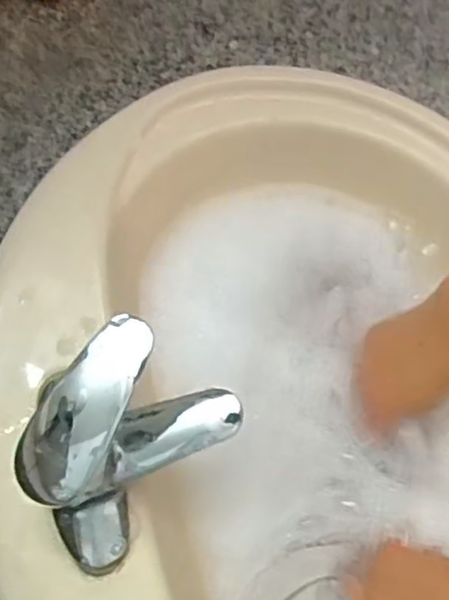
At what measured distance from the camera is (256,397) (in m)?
0.52

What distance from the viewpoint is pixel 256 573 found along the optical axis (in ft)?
1.64

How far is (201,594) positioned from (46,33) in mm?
458

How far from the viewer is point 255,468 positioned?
1.667 feet

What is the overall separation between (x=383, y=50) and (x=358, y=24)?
0.117 feet

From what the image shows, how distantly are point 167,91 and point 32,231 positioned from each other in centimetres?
15.4

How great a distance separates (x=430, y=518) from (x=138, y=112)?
38.6cm

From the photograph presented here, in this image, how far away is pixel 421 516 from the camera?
0.50 metres

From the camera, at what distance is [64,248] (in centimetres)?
49.9

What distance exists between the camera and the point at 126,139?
522mm

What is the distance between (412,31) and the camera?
0.55 metres

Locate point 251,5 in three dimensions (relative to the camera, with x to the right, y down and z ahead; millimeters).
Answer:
(24, -257, 566)

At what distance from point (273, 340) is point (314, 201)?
0.419 ft

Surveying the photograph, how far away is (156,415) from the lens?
1.405ft

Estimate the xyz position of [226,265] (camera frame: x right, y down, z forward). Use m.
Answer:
(0.003, -0.029, 0.538)

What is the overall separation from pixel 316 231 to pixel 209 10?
21.4 centimetres

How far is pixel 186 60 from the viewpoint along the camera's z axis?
55.7 centimetres

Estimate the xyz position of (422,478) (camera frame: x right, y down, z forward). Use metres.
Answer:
(0.154, 0.137, 0.517)
